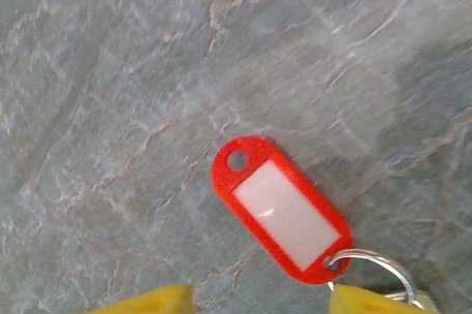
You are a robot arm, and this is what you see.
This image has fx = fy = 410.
Operator: The red tag: how wide, in millimeters?
Robot: About 22 mm.
Operator: Report the longest visible dimension of the red tag. (Unit: millimeters)
Robot: About 50 mm.
